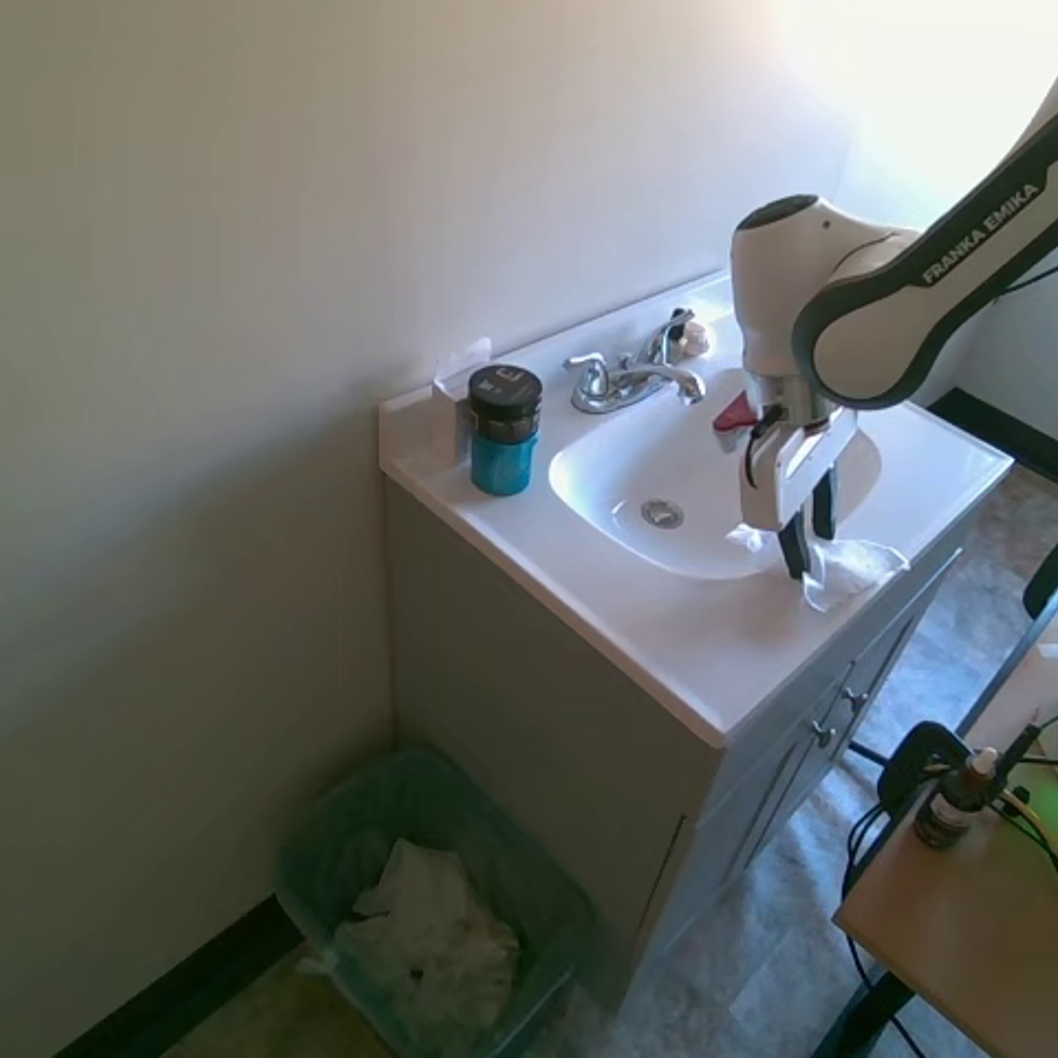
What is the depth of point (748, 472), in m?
0.734
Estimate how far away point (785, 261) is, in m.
0.684
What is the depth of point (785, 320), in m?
0.708
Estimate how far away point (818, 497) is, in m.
0.878
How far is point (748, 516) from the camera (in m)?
0.766
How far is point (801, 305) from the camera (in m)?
0.701
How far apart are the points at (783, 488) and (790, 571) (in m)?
0.132
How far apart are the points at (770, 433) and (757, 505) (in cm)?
6.3
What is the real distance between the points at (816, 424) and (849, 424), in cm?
9.8
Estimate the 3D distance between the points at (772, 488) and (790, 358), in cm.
10.9
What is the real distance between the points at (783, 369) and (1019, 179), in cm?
23.9
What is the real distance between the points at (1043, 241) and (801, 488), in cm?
29.6
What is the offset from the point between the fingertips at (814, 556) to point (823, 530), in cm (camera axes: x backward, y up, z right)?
-1.6, 2.7, 1.3
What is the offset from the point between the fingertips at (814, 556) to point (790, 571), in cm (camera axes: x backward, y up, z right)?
2.4, -1.4, -3.0
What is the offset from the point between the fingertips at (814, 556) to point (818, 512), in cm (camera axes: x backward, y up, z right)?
-0.7, 4.4, 0.6
